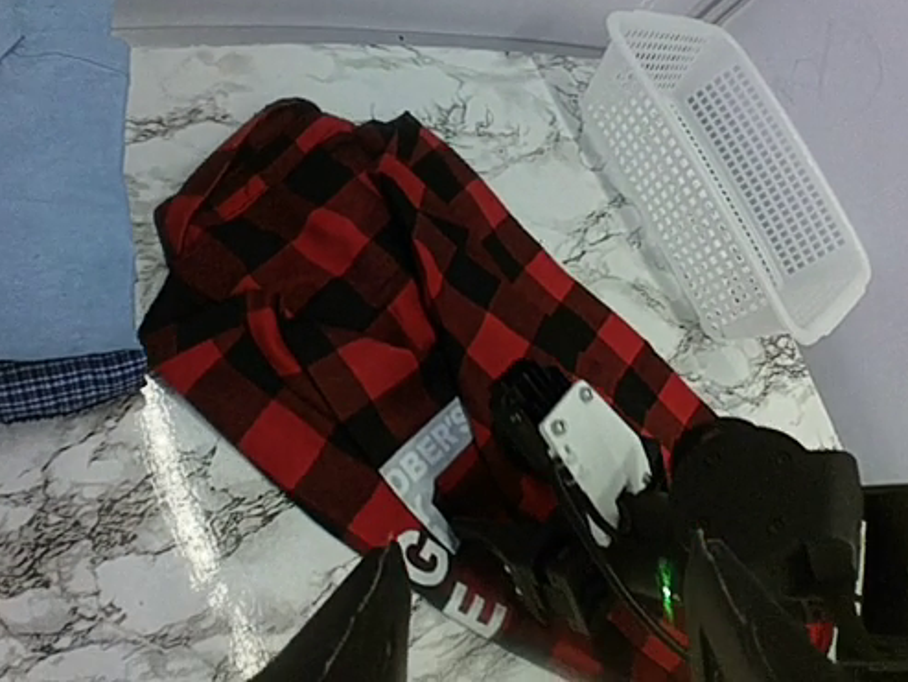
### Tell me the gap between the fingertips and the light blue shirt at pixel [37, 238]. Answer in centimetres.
25.3 centimetres

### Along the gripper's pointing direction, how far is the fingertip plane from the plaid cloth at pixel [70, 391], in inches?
4.5 inches

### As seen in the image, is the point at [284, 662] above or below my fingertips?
Below

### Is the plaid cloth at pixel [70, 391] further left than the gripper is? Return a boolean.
True

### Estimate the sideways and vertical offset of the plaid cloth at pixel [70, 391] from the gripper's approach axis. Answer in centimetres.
21.9 centimetres left and 6.5 centimetres down

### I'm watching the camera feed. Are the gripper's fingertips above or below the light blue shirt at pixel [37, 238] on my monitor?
Below

